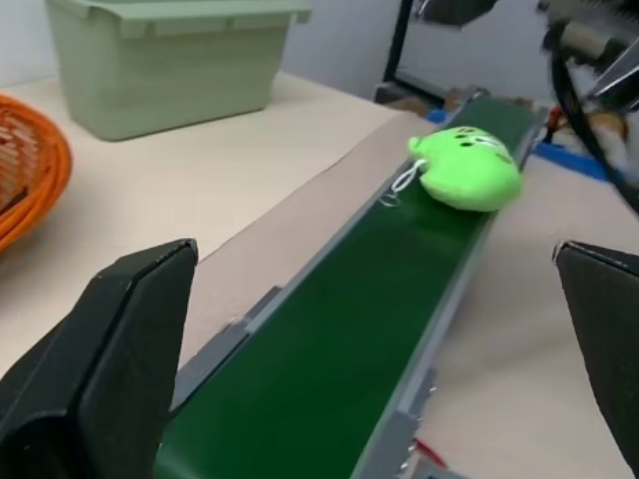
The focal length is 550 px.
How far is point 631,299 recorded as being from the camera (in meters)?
0.079

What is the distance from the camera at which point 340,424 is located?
0.792 ft

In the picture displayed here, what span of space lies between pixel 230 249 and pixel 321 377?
208 millimetres

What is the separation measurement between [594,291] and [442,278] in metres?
0.252

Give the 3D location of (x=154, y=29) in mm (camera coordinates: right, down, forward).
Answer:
(-155, -198, 506)

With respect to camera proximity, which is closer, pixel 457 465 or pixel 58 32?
pixel 457 465

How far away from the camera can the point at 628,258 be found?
8.5cm

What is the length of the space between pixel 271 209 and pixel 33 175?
202 mm

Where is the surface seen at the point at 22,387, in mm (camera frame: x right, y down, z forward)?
(-33, 17, 61)

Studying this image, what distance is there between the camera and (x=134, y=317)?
73mm

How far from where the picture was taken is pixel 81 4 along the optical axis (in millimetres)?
477

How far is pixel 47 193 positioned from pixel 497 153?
31.7cm

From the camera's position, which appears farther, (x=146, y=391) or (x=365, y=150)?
(x=365, y=150)

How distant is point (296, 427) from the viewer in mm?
236

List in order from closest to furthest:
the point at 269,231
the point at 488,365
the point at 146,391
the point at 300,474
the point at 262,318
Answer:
the point at 146,391 → the point at 300,474 → the point at 262,318 → the point at 488,365 → the point at 269,231

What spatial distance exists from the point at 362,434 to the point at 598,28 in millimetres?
193

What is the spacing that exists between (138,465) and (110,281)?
0.025m

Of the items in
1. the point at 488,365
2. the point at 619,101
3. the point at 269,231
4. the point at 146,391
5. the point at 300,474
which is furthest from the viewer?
the point at 269,231

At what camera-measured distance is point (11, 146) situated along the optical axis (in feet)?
1.400

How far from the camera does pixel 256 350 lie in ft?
0.877

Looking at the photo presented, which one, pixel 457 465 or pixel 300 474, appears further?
pixel 457 465

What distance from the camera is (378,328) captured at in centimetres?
29.2

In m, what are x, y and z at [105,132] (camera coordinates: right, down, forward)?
(-0.219, -0.109, 0.555)
